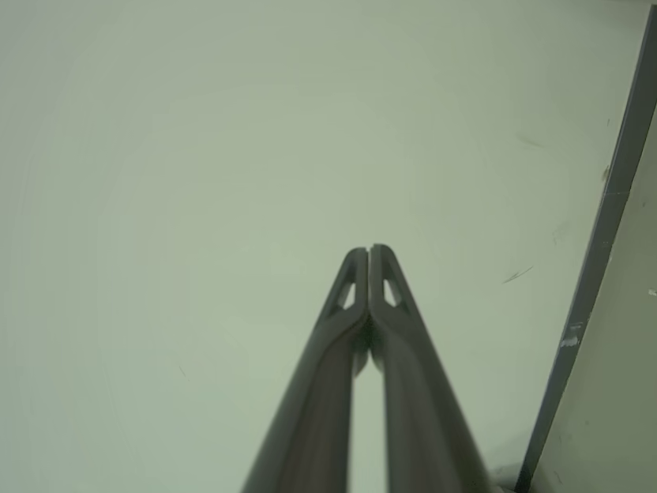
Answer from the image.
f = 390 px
Can you tell how far pixel (309, 9) is from the camera? Use m. Answer in JSON. Answer: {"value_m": 0.439}
Is pixel (431, 272) farther from the camera than pixel (388, 13)? Answer in JSON. Answer: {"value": true}
Camera-to-pixel (408, 171) range? Use m. Answer in JSON. Answer: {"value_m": 0.557}
In terms of depth, which comes first from the camera: pixel (616, 370) or pixel (124, 186)? Answer in JSON. Answer: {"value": "pixel (124, 186)"}
What is the distance between pixel (408, 171) and pixel (431, 272), measured point to point? Use m. Answer in JSON. Answer: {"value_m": 0.197}
Estimate how far from the lens pixel (43, 296) is. Use m. Answer in JSON. Answer: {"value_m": 0.641}
How far does pixel (388, 13) sit from pixel (124, 186)? Use m. Answer in JSON. Answer: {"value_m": 0.407}
